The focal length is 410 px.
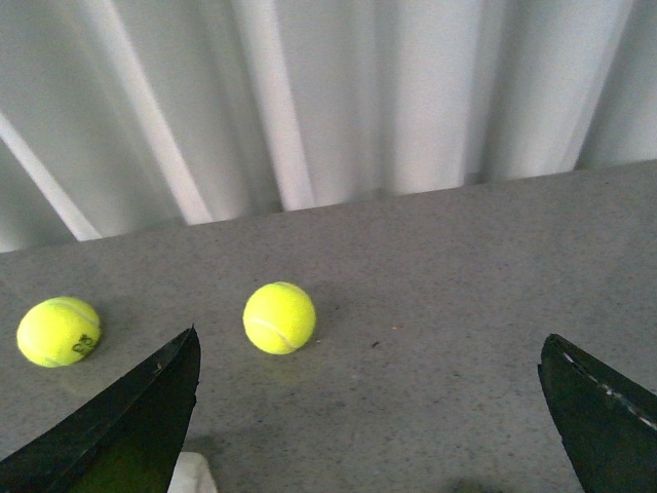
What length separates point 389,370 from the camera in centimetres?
38.2

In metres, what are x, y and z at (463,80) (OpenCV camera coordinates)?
(0.152, -0.193, 0.460)

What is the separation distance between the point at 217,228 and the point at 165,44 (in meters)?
0.239

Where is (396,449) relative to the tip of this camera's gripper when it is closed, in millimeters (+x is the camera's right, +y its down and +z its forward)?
(47, 138, 229)

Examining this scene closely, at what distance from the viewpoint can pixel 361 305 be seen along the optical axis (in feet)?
1.449

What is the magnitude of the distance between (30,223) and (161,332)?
31.8cm

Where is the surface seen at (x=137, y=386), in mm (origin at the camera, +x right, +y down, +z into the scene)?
(-36, 25, 76)

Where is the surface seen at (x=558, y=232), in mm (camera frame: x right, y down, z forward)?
(277, -23, 489)

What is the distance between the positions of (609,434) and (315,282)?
0.402 meters

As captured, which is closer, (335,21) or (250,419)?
(250,419)

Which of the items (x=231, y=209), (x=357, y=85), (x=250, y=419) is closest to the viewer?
(x=250, y=419)

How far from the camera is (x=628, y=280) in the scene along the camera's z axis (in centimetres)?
42.6

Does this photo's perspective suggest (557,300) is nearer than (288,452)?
No

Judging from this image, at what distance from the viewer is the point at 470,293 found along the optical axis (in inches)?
17.21

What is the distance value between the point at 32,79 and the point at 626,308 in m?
0.657

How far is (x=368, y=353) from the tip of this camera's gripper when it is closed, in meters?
0.308

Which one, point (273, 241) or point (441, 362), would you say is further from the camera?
point (273, 241)

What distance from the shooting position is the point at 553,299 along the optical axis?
42.0 cm

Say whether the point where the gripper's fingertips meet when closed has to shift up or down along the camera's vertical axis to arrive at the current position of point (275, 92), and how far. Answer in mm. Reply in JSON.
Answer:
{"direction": "up", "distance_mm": 199}

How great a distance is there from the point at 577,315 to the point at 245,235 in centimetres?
39.8

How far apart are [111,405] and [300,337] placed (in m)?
0.313

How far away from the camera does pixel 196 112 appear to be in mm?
471

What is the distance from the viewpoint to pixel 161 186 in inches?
22.10

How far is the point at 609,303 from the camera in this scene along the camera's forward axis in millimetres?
408

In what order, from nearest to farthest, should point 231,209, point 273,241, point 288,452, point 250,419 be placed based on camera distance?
1. point 288,452
2. point 250,419
3. point 273,241
4. point 231,209

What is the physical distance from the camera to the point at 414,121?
1.656ft

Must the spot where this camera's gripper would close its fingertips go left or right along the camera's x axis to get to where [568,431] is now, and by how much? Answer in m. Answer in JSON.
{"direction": "right", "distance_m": 0.044}
